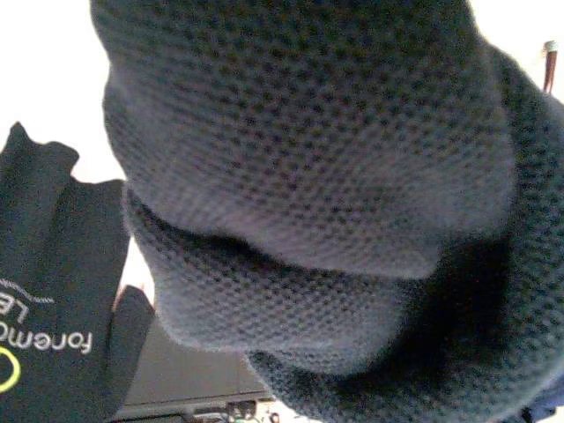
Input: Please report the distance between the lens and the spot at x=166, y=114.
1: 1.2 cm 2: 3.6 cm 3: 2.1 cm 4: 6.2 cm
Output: 4
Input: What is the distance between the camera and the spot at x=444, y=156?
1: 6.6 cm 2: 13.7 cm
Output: 1
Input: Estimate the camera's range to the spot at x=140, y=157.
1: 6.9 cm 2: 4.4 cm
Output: 1
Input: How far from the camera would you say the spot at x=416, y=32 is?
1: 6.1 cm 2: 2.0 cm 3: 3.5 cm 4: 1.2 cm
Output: 1
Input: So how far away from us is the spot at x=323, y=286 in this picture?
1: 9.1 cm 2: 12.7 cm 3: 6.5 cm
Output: 3
